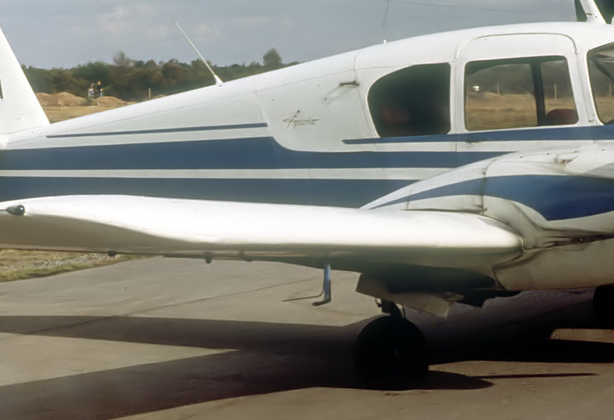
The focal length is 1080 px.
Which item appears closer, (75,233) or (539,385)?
(75,233)

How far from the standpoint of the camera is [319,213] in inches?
295

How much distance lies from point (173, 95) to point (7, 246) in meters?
3.99

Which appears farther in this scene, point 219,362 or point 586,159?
point 219,362

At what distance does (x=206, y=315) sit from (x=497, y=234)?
4606mm

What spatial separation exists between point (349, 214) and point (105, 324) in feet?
14.6

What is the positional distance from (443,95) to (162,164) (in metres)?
2.81

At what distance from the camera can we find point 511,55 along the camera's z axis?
8.50 meters

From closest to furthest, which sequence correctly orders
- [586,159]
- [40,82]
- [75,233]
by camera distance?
[75,233]
[586,159]
[40,82]

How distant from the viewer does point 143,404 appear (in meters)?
7.97

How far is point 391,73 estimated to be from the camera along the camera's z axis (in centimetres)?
893

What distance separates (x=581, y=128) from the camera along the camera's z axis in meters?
8.24

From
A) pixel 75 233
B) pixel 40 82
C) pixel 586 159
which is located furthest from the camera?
pixel 40 82

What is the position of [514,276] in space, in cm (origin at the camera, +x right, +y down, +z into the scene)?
(151, 48, 781)

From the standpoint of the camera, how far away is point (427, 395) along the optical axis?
788 cm

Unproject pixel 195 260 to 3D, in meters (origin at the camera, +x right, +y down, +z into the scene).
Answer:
(-1.58, 0.72, 15.43)

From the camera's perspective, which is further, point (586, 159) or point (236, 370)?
point (236, 370)

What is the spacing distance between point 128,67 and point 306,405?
26959 mm

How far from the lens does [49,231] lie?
6.41m

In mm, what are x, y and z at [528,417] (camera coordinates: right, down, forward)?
(1453, 1354, 7075)

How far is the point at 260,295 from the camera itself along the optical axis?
40.3ft

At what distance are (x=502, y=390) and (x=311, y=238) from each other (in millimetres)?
1977

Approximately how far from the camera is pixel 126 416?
25.1 ft
